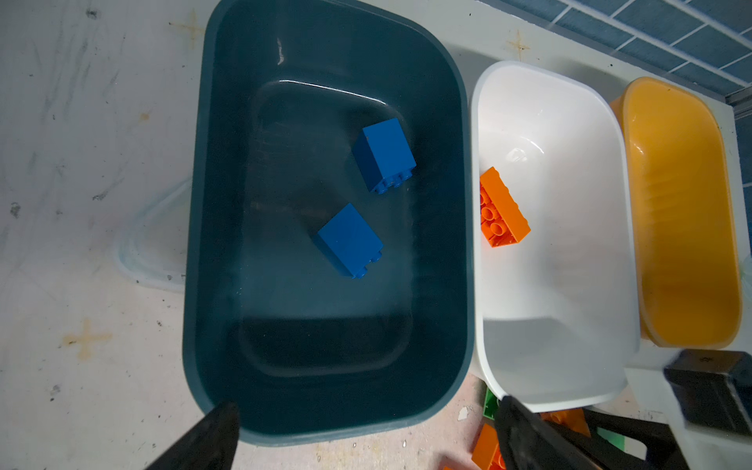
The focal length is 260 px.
Hit the white tub located at (570,285) from its right side, as seen in the image: would it move toward the picture's middle?
=> yes
Which side should I shove the teal tub located at (195,244) from, right or left, so it slides out of the frame across the closer side edge?
=> right
